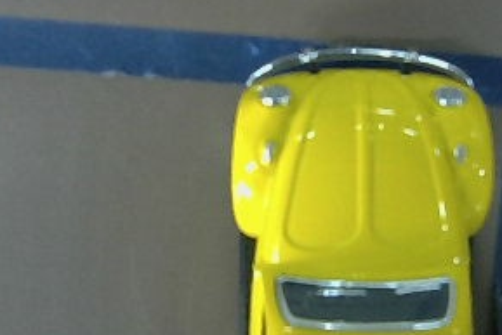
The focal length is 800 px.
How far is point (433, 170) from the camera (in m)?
0.135
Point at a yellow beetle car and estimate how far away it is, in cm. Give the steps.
Position in the image: (362, 144)
Edges: (250, 297), (471, 297)
Apparent span = 471 - 250 = 221 px
Physical span ~ 3.6 cm
Depth = focal length * physical span / apparent span = 800 * 3.6 / 221 = 13.0 cm
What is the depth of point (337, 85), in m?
0.139
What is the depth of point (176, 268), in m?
0.168
